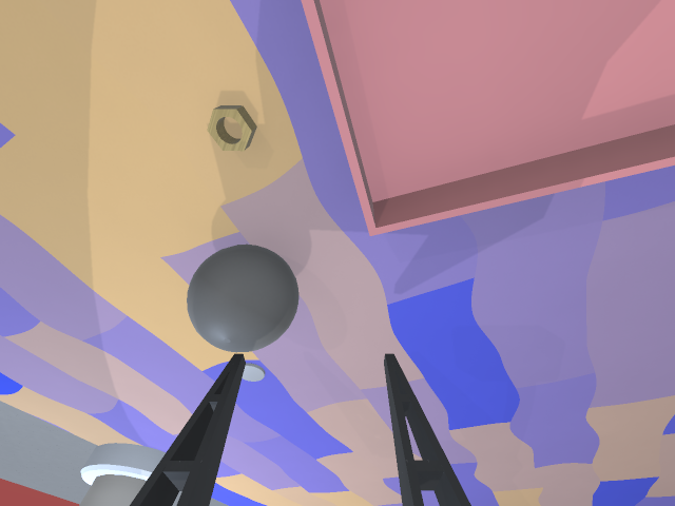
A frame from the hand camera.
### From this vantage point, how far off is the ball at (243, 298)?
Approximately 10 cm.

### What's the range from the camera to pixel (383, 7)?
I'd estimate 8 cm.

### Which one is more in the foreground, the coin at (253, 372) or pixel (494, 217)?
Pixel (494, 217) is the nearer one.

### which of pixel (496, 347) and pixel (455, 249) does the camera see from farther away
That's pixel (496, 347).

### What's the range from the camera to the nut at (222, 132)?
Estimated at 10 cm.

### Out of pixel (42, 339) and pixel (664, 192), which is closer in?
That would be pixel (664, 192).

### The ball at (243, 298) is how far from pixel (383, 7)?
Around 9 cm, point to point.

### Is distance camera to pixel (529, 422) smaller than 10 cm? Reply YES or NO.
NO

